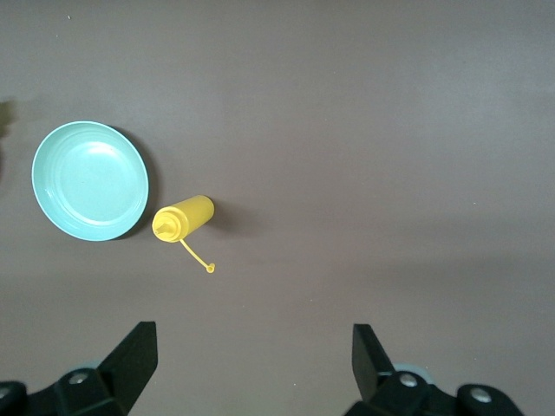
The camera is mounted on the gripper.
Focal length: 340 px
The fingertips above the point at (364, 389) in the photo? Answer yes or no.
Yes.
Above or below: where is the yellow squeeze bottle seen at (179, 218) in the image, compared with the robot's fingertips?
In the image, the yellow squeeze bottle seen at (179, 218) is above the robot's fingertips.
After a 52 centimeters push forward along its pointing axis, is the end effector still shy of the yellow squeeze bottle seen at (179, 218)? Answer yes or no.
no
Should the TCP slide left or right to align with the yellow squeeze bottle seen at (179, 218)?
For the yellow squeeze bottle seen at (179, 218), it's left.
